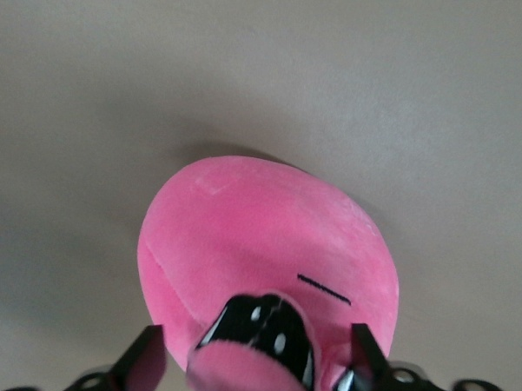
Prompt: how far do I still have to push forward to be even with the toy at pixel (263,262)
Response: About 1.4in.

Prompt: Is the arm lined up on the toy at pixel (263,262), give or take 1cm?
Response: No.

